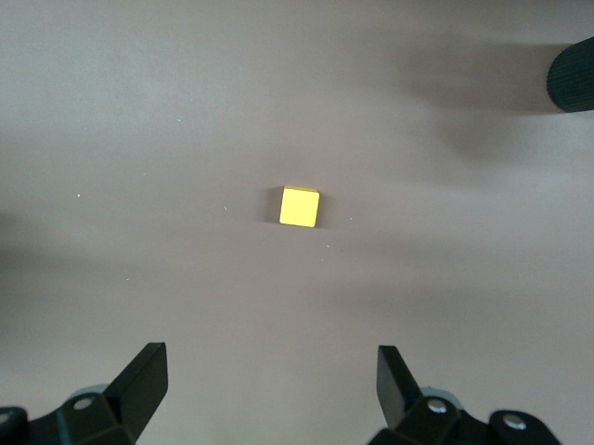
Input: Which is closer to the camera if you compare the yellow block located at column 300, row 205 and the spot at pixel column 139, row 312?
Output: The yellow block located at column 300, row 205 is closest.
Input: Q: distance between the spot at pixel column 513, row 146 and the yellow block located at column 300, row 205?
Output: roughly 34 cm
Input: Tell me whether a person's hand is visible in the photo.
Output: No, none is visible.
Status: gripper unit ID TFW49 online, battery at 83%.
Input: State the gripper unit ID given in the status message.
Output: The gripper unit ID is TFW49.
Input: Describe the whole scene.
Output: A small yellow block sits near the middle of a plain greyish surface. Two black gripper fingers reach in from the bottom corners, and a dark, rounded object is partly visible at the upper right edge.
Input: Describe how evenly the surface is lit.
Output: Unevenly, with soft shadows.
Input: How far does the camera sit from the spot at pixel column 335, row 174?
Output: It's about 54 cm away.
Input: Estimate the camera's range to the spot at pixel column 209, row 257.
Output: Looks like 56 cm.
